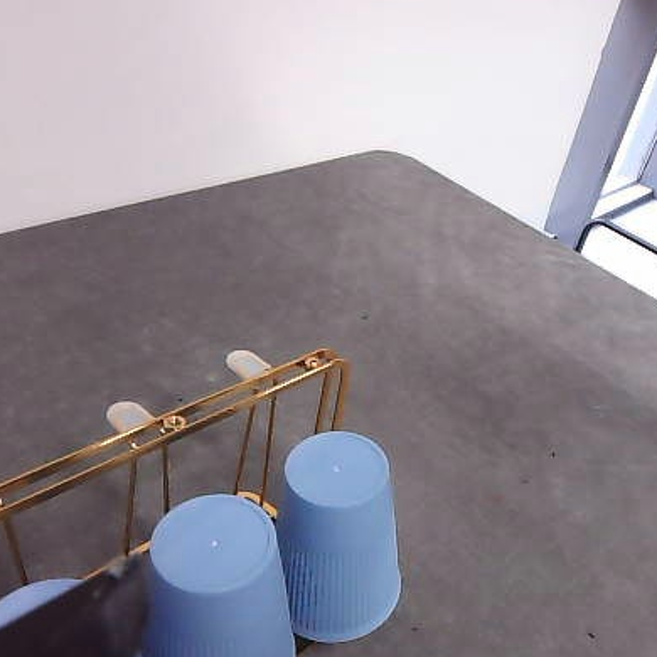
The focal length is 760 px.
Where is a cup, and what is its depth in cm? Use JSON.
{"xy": [336, 516], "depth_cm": 40.2}
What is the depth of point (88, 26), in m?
0.721
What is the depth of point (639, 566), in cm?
62.4
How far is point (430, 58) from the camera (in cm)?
119.7
